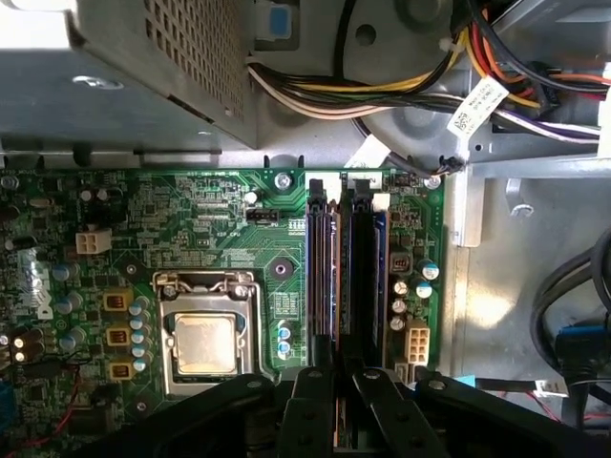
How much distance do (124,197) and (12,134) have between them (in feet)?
0.214

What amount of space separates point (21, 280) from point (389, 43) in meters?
0.218

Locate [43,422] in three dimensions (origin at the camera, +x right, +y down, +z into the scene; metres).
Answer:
(-0.141, 0.102, 0.200)

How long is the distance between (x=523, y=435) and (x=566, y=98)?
0.166 meters

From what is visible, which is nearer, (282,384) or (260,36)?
(282,384)

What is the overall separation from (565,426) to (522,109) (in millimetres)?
132

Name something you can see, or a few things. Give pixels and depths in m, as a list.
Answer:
- metal power supply box [144,77]: 0.055 m
- green motherboard [192,215]: 0.185 m
- processor socket [205,342]: 0.189 m

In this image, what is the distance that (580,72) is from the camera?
180mm

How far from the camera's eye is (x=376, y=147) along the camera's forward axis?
0.594 feet

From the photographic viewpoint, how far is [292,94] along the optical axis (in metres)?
0.167

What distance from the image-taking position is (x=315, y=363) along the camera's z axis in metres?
0.137

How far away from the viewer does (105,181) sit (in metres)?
0.182

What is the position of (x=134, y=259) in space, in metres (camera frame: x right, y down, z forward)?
(-0.086, 0.013, 0.187)

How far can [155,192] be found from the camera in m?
0.183

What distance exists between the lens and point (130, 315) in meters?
0.188

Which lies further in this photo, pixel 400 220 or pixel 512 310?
pixel 512 310

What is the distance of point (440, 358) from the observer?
0.209 metres

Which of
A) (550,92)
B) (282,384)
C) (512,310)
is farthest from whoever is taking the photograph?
(512,310)
